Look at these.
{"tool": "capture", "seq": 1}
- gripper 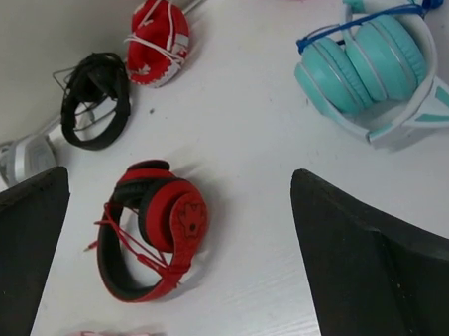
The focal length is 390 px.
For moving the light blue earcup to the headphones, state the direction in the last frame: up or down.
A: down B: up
A: down
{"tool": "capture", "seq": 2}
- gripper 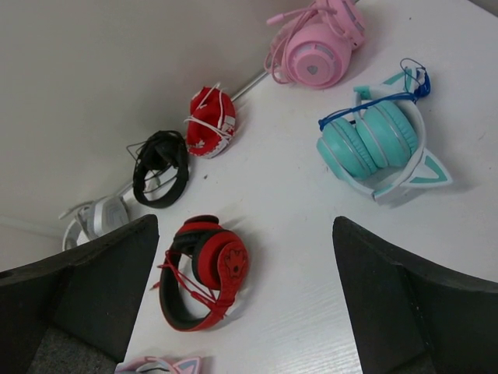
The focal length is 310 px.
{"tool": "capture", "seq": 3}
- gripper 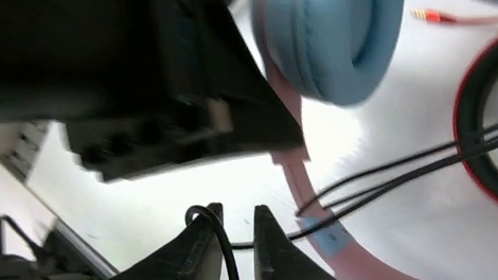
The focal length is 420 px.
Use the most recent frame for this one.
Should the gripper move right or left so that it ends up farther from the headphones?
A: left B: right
A: left
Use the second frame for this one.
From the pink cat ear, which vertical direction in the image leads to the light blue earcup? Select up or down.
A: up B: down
A: up
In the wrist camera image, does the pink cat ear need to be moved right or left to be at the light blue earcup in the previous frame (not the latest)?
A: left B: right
B: right
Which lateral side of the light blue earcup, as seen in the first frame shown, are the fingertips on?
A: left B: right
A: left
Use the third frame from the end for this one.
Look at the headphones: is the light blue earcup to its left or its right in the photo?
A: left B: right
B: right
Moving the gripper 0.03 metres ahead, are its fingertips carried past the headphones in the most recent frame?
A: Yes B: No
B: No
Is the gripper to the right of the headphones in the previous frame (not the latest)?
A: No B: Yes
A: No
